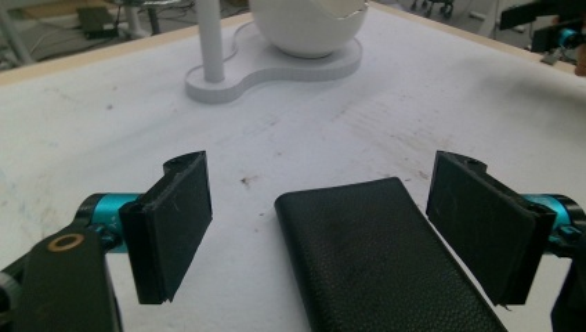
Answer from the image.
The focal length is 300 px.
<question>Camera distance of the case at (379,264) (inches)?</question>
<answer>6.5 in.</answer>
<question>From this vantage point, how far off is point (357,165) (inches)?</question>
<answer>Roughly 9.7 in.</answer>
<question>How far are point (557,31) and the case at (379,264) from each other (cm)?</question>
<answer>It comes to 31.2 cm.</answer>
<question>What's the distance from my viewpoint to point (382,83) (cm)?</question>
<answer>The camera is 35.5 cm from point (382,83).</answer>
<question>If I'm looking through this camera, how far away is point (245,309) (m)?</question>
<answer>Close to 0.158 m.</answer>
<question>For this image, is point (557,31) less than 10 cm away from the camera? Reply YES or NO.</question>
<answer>NO</answer>
